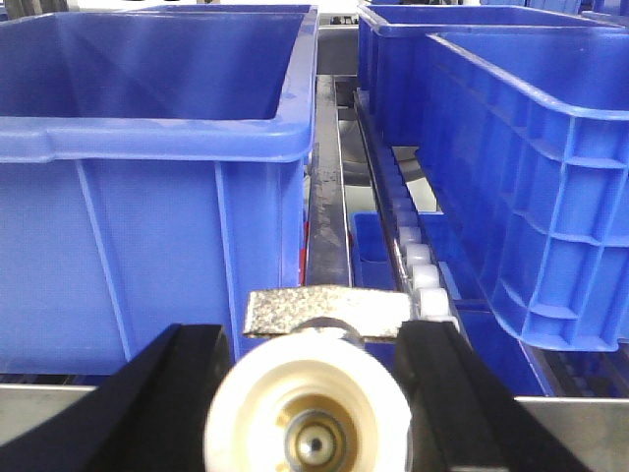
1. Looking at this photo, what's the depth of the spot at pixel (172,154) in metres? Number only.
0.209
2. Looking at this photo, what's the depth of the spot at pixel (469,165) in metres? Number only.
0.425
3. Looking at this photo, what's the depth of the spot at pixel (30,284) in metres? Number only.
0.261
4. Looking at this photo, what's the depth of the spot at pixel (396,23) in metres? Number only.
0.958
